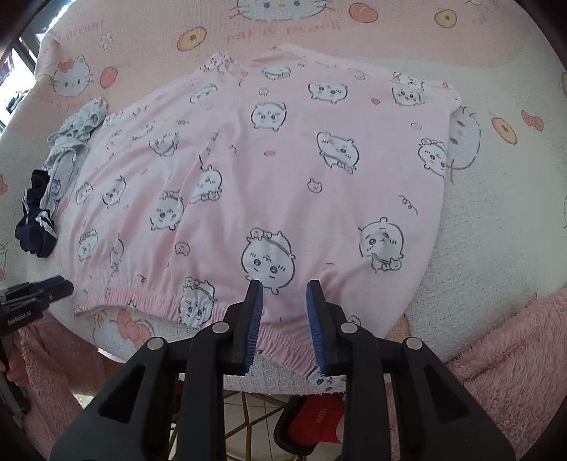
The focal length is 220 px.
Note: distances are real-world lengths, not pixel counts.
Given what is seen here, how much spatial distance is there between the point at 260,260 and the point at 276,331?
0.048 meters

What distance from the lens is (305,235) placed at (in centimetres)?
14.5

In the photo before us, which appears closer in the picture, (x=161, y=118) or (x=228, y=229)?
(x=228, y=229)

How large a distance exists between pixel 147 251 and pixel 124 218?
5.2 cm

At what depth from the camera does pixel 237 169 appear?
17.1cm

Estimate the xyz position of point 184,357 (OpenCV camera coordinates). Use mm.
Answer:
(-37, 45, 66)

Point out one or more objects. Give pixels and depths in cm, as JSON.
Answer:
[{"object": "pink garment", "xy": [266, 170], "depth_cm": 16.9}]

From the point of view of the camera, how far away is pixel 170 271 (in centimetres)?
14.8

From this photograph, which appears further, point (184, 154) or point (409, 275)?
point (184, 154)

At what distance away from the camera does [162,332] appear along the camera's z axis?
147 millimetres

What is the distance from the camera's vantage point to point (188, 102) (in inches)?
9.16

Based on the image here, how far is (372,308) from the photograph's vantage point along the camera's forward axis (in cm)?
12.5

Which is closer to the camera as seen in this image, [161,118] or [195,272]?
[195,272]

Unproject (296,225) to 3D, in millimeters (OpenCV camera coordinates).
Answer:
(9, -7, 148)

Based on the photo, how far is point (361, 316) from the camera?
0.407ft

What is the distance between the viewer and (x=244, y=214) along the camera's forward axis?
0.509 feet

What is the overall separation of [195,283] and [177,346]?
0.248 feet

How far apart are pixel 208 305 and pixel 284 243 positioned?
0.219 feet
